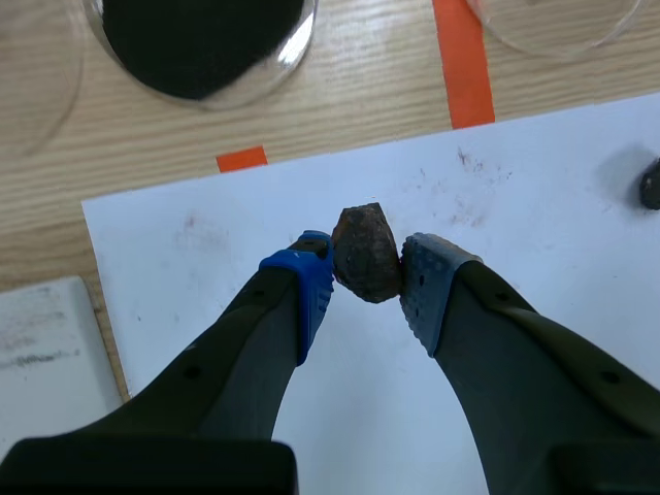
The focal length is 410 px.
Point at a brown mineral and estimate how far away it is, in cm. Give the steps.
Location: (366, 254)
Edge pixels: (354, 207), (373, 302)
Span in pixels = sqrt((373 - 354)^2 + (302 - 207)^2) = 97 px
Actual span ≈ 3.3 cm
Distance = focal length * actual span / span in pixels = 410 * 3.3 / 97 = 13.9 cm
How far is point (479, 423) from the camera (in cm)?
10.7
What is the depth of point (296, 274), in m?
0.116
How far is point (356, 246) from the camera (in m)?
0.135
